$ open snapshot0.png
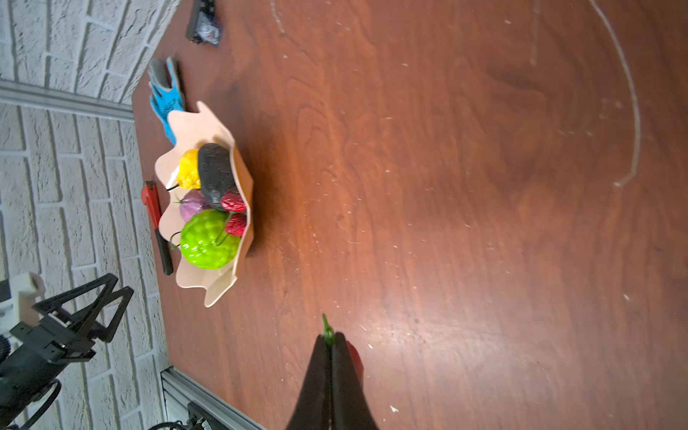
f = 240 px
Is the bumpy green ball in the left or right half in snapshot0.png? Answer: left
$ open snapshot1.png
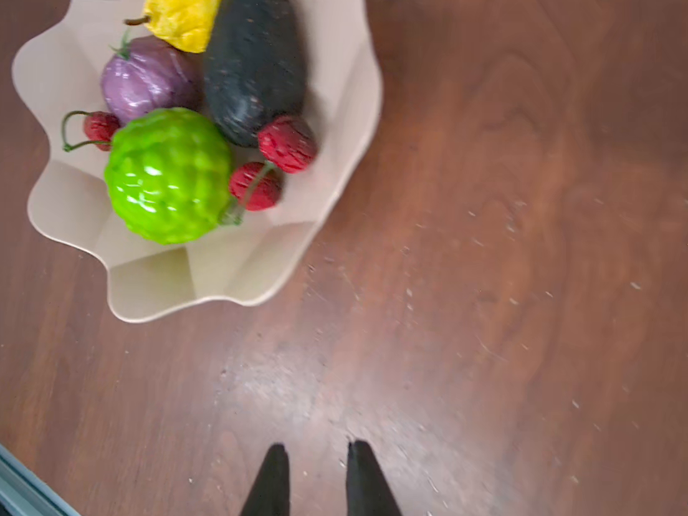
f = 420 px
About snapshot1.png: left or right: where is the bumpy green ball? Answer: left
